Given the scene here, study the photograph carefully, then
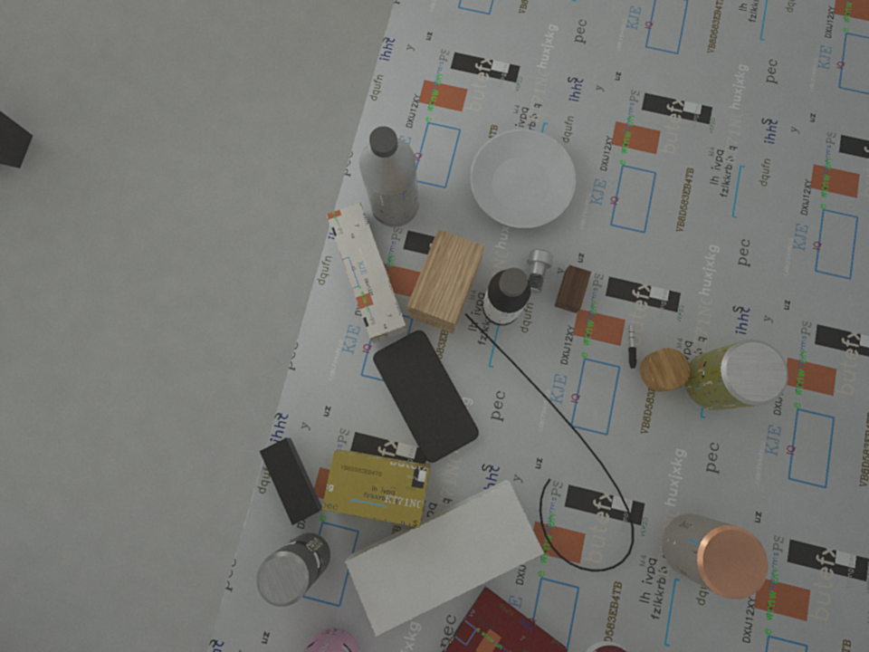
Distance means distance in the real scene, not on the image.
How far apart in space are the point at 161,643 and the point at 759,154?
163.8 centimetres

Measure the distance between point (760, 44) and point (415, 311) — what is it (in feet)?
2.084

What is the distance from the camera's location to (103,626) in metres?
1.485

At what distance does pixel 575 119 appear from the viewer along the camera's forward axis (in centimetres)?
84.5

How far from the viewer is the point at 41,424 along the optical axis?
5.176ft

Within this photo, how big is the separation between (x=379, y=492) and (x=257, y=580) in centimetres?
15.3

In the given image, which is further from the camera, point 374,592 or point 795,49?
point 795,49

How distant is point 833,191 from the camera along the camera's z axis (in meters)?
0.823

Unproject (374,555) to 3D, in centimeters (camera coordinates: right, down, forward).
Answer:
(-6.9, 26.4, 69.5)

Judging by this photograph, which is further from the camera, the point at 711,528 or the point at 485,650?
the point at 485,650

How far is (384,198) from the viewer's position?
722 millimetres

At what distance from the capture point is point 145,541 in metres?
1.522

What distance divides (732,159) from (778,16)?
23.8 cm

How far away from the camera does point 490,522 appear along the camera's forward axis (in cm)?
70.2

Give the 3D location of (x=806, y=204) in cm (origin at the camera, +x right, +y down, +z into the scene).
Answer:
(50.4, -16.5, 82.0)

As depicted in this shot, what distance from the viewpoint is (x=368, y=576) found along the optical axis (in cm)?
69.1

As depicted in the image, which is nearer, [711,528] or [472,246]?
[711,528]
